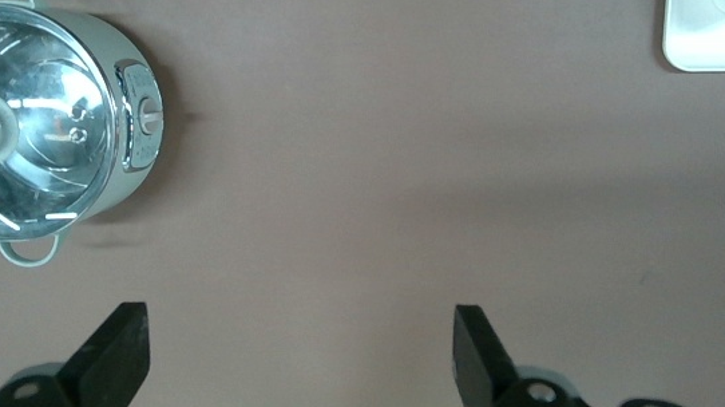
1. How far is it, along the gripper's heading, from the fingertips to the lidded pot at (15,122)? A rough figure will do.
0.33 m
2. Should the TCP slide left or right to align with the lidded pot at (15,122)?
Left
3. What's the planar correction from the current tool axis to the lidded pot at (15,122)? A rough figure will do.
Left 0.29 m; up 0.05 m
